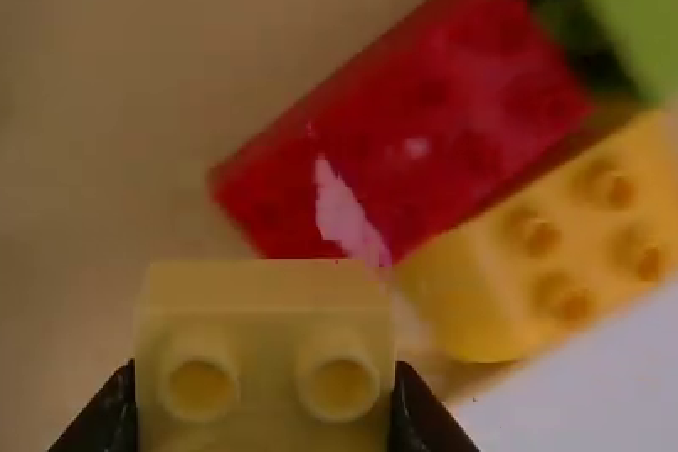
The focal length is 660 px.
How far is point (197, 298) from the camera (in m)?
0.085
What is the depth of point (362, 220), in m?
0.120
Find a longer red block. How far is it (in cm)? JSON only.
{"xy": [463, 93], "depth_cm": 11.7}
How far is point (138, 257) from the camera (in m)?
0.139
